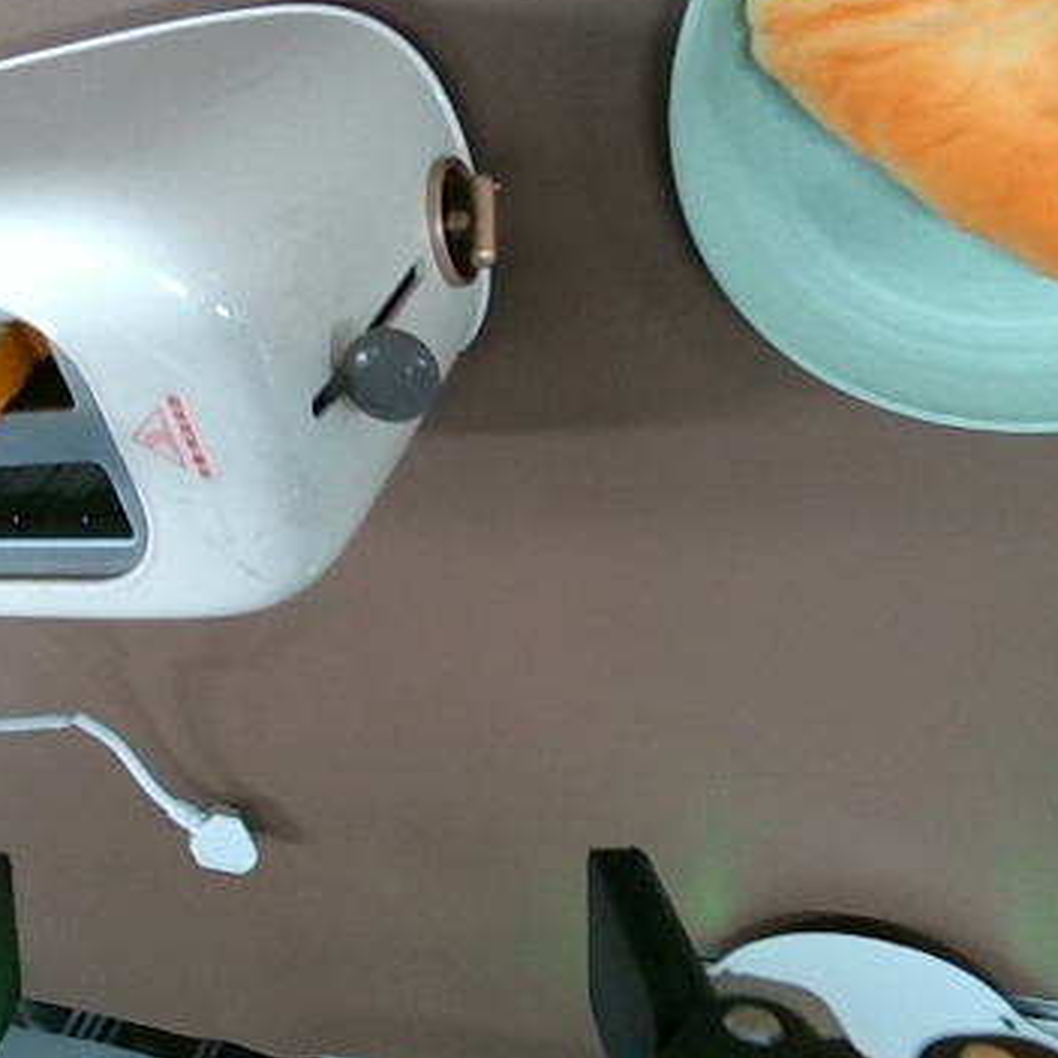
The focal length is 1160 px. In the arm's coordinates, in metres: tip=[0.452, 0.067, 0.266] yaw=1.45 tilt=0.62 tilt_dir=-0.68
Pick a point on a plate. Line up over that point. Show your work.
Plate: pixel (852, 281)
Going straight down, the gripper lands at: (659, 135)
Gap right in the image ≈ 0.064 m
Gap up in the image ≈ -0.038 m
Image right, in the arm's axes = (cos(yaw), sin(yaw)) = (cos(1.45), sin(1.45)) = (0.121, 0.993)
Image up, in the arm's axes = (-sin(yaw), cos(yaw)) = (-0.993, 0.121)
Move = gap right × image right + gap up × image up = 0.064 × (0.121, 0.993) + (-0.038) × (-0.993, 0.121) = (0.045, 0.059) m
Target = tip + move = (0.452, 0.067) + (0.045, 0.059) = (0.497, 0.126) m
Distance to move = √(0.045² + 0.059²) = 0.074 m
Already lined up (within 0.02 m)? 0.074 ≥ 0.02, so no
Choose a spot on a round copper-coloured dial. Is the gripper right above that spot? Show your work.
Round copper-coloured dial: pixel (464, 220)
Going straight down, the gripper lands at: (659, 135)
Gap right in the image ≈ -0.049 m
Gap up in the image ≈ -0.016 m
Image right, in the arm's axes = (cos(yaw), sin(yaw)) = (cos(1.45), sin(1.45)) = (0.121, 0.993)
Image up, in the arm's axes = (-sin(yaw), cos(yaw)) = (-0.993, 0.121)
Move = gap right × image right + gap up × image up = -0.049 × (0.121, 0.993) + (-0.016) × (-0.993, 0.121) = (0.010, -0.051) m
Target = tip + move = (0.452, 0.067) + (0.010, -0.051) = (0.462, 0.016) m
Distance to move = √(0.010² + (-0.051)²) = 0.052 m
Lined up (within 0.02 m)? 0.052 ≥ 0.02, so no
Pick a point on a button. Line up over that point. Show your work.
Button: pixel (386, 371)
Going straight down, the gripper lands at: (659, 135)
Gap right in the image ≈ -0.038 m
Gap up in the image ≈ -0.010 m
Image right, in the arm's axes = (cos(yaw), sin(yaw)) = (cos(1.45), sin(1.45)) = (0.121, 0.993)
Image up, in the arm's axes = (-sin(yaw), cos(yaw)) = (-0.993, 0.121)
Move = gap right × image right + gap up × image up = -0.038 × (0.121, 0.993) + (-0.010) × (-0.993, 0.121) = (0.005, -0.039) m
Target = tip + move = (0.452, 0.067) + (0.005, -0.039) = (0.457, 0.028) m
Distance to move = √(0.005² + (-0.039)²) = 0.039 m
Already lined up (within 0.02 m)? 0.039 ≥ 0.02, so no
